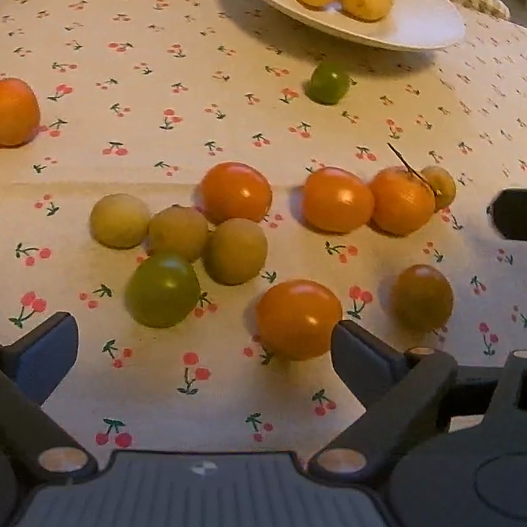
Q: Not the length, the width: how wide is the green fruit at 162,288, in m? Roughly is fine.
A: 0.03
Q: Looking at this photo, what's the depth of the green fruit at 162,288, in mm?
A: 190
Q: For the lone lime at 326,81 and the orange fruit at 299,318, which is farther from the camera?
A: lone lime
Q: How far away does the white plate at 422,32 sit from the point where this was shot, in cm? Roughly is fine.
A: 36
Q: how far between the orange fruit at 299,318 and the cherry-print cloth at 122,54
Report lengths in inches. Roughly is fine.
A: 9
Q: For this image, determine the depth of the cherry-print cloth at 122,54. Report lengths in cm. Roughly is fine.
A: 33
